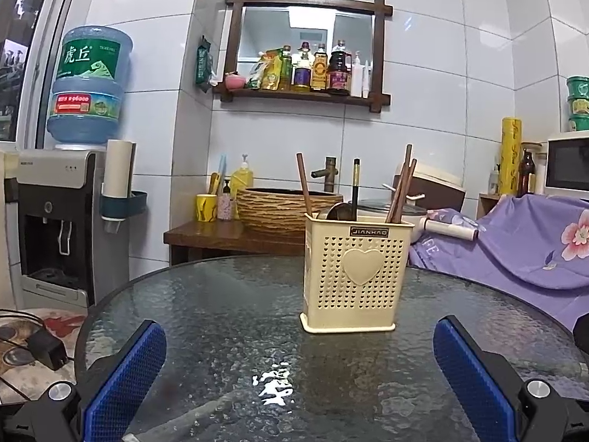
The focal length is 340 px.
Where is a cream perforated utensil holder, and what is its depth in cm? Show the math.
Position in the image: (357, 273)
Edges: (304, 272), (403, 278)
Span in pixels = sqrt((403 - 304)^2 + (278 - 272)^2) = 99 px
Actual span ≈ 13.6 cm
Distance = focal length * actual span / span in pixels = 340 * 13.6 / 99 = 46.7 cm
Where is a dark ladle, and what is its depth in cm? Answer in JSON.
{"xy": [344, 210], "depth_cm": 46.6}
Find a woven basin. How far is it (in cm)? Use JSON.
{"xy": [285, 206], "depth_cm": 104.1}
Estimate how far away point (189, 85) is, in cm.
109.9
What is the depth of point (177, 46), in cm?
100.1
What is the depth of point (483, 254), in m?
0.926
